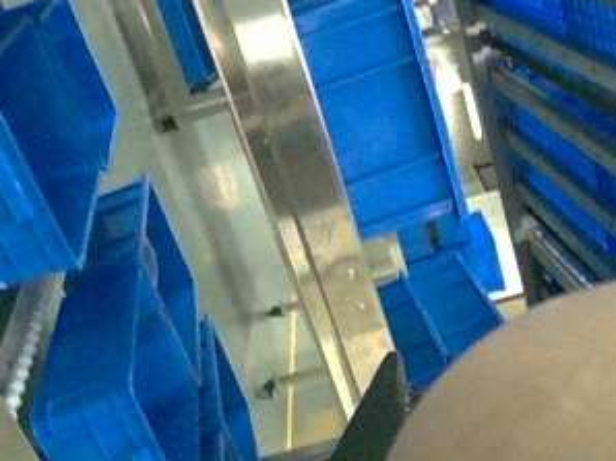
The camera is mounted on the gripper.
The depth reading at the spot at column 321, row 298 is 111 cm.
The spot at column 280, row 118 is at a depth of 99 cm.
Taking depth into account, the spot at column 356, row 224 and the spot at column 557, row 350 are 99 cm apart.
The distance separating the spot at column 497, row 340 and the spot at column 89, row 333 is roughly 145 cm.
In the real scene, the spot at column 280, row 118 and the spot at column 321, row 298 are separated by 26 cm, point to point.
